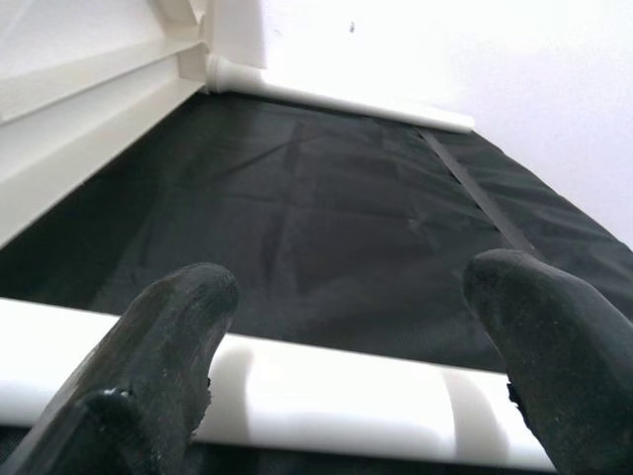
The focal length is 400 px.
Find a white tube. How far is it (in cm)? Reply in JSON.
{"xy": [225, 74], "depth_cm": 57.9}
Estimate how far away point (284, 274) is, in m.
0.267
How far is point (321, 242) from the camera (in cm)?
31.1
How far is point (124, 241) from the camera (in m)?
0.256
